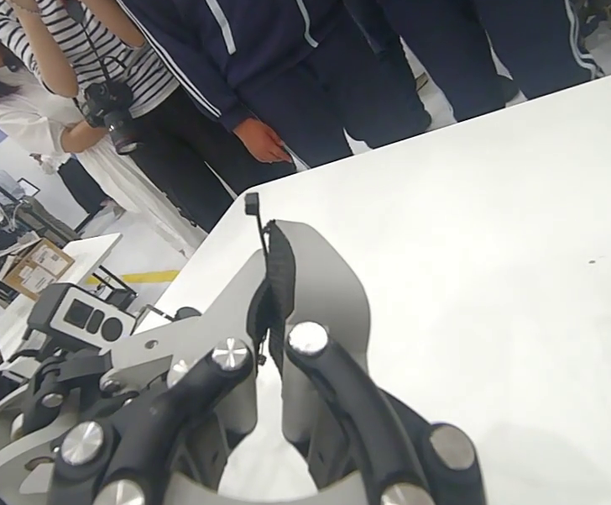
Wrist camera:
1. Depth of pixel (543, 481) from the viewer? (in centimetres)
19.1 centimetres from the camera.
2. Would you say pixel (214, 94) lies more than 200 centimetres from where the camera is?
nope
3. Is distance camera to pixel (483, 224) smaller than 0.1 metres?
nope
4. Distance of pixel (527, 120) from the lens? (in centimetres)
The depth is 37.5 centimetres.
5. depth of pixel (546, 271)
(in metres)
0.261 metres, roughly.
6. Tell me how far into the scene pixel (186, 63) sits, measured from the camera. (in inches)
About 31.0 inches.
